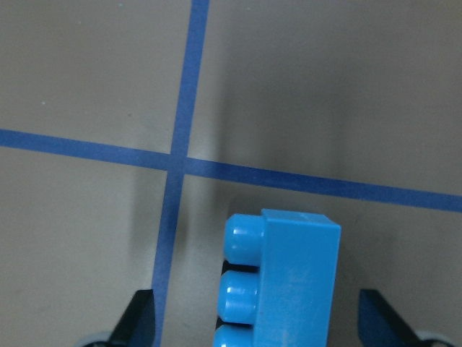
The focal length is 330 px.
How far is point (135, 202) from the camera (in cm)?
19.8
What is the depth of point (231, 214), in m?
0.199
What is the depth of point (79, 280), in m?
0.201
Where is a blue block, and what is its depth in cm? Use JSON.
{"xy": [284, 300], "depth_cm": 17.1}
